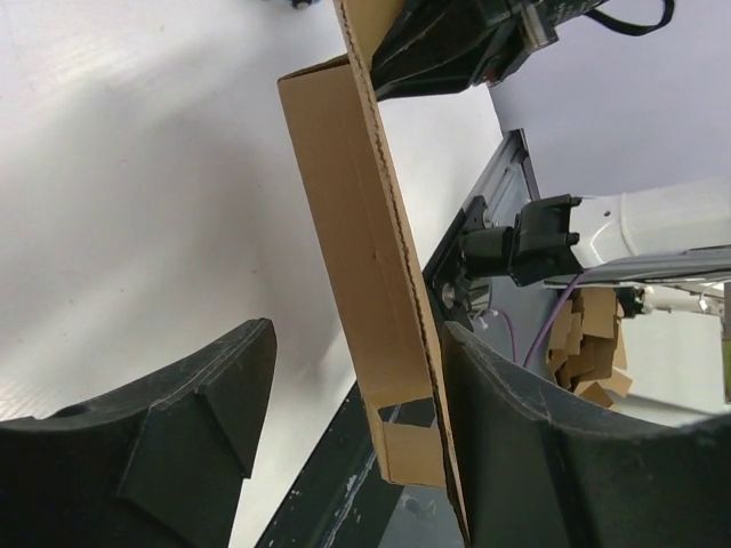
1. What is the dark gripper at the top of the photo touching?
It is touching a folded piece of brown cardboard.
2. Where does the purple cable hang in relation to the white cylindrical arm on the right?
The purple cable hangs below the white arm.
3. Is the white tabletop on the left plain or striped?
Plain
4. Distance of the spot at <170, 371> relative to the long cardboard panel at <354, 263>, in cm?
About 12.8 cm
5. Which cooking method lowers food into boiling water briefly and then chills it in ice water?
Blanching
